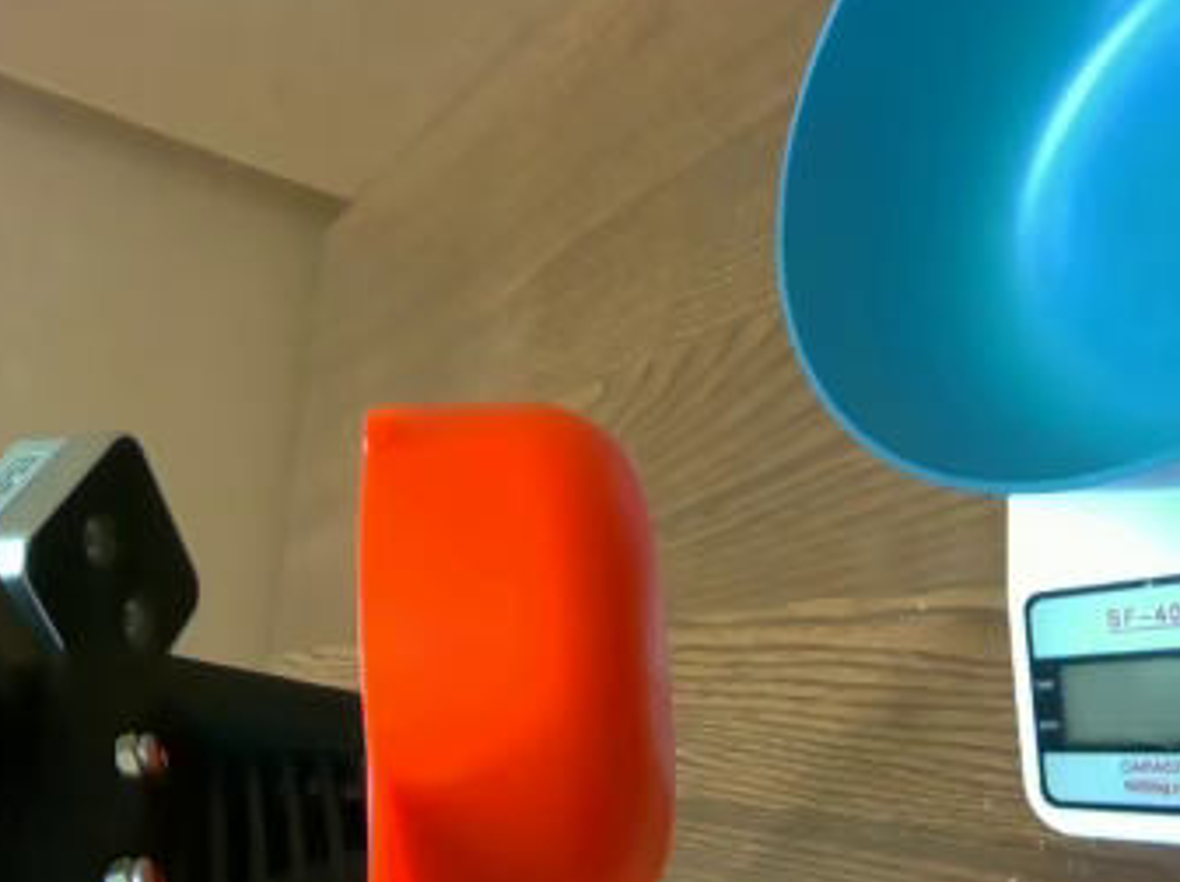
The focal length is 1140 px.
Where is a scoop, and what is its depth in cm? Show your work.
Location: (512, 607)
Edges: (369, 810), (670, 810)
Span in pixels = 670 − 369 = 301 px
Physical span ≈ 2.9 cm
Depth = focal length × physical span ÷ span in pixels = 1140 × 2.9 ÷ 301 = 11.0 cm
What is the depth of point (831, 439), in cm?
40.4
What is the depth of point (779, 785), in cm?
40.0
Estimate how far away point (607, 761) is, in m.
0.104
